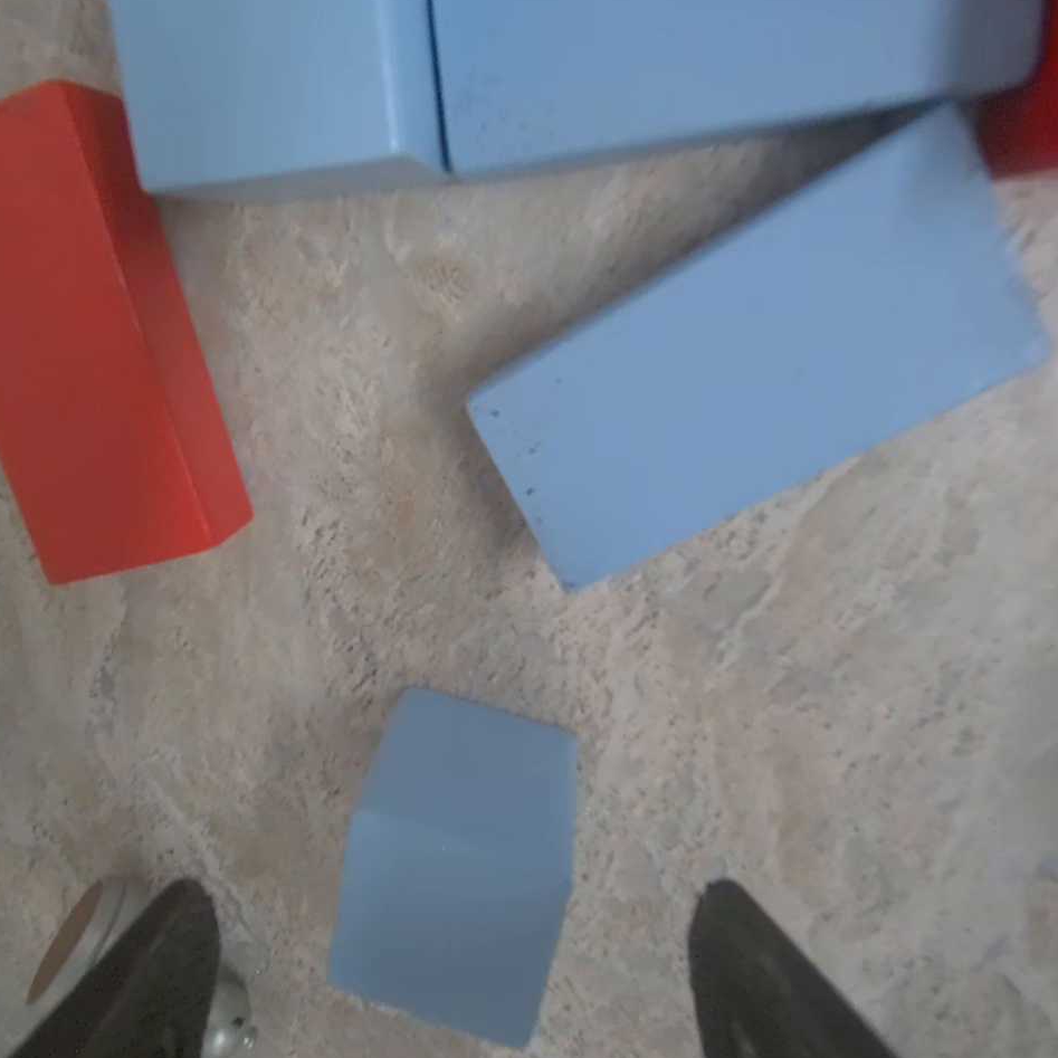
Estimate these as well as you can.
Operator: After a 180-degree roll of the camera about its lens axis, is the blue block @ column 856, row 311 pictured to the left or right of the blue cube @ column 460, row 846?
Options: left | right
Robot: left
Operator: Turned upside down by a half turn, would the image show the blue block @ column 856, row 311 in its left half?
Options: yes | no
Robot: yes
